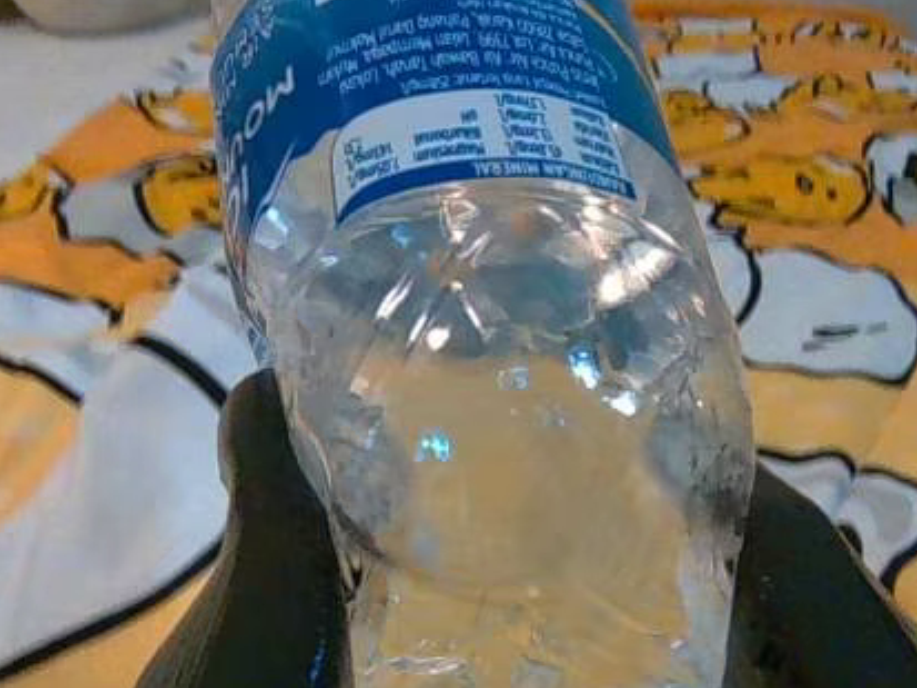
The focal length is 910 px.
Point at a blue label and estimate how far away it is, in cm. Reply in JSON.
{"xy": [451, 45], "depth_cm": 9.4}
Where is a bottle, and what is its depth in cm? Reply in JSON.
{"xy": [491, 322], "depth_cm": 8.1}
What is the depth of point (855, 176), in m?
0.591
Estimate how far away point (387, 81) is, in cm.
9.2
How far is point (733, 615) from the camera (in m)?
0.074
